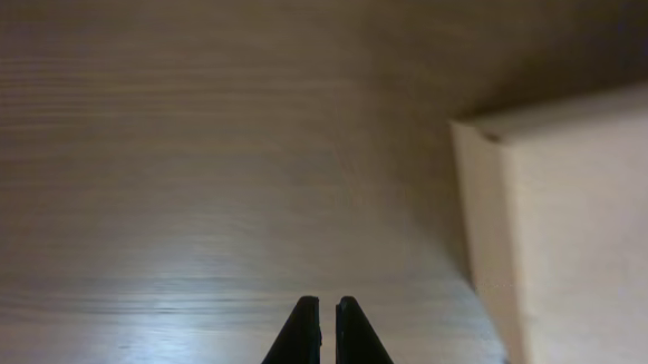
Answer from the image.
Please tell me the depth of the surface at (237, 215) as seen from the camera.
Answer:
11.1 in
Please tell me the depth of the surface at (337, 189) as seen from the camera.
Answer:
10.5 in
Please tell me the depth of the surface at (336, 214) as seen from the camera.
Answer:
10.7 in
